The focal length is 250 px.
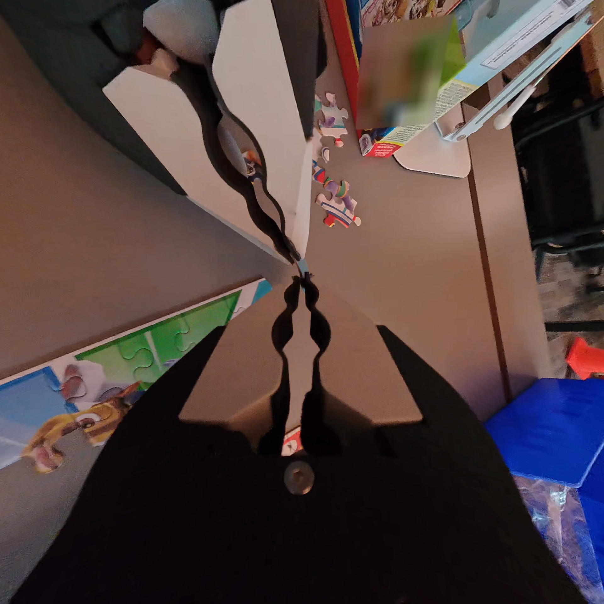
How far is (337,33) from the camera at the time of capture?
25.2 centimetres

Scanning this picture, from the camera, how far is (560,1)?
140mm

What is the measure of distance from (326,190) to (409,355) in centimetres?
19.5

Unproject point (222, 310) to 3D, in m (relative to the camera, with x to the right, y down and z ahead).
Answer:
(-0.056, 0.006, 0.179)

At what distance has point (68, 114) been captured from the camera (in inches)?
5.77

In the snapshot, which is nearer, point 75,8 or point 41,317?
point 75,8

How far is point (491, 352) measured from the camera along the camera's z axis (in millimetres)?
352

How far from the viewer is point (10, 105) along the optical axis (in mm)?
135

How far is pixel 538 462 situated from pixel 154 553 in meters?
0.320

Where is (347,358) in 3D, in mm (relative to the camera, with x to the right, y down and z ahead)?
(14, 18, 81)

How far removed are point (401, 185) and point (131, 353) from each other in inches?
11.93

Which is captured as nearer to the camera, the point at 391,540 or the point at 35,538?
the point at 391,540

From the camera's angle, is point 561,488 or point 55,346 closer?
point 55,346

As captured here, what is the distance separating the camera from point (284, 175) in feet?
0.359

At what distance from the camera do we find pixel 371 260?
255 mm

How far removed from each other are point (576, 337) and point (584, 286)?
85.9 centimetres

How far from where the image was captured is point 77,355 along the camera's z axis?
13.8 cm
